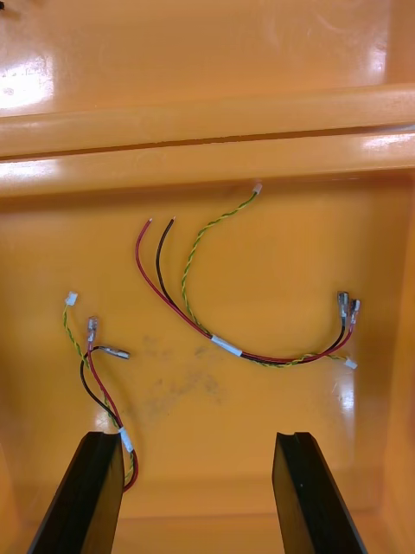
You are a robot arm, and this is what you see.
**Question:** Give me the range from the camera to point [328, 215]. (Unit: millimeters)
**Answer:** 213 mm

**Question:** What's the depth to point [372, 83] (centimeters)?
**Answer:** 19 cm

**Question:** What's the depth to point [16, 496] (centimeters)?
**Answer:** 28 cm

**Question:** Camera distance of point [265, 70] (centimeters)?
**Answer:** 19 cm

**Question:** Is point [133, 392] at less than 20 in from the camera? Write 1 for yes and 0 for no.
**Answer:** 1

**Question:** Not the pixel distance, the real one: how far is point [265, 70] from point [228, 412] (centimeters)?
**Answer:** 23 cm

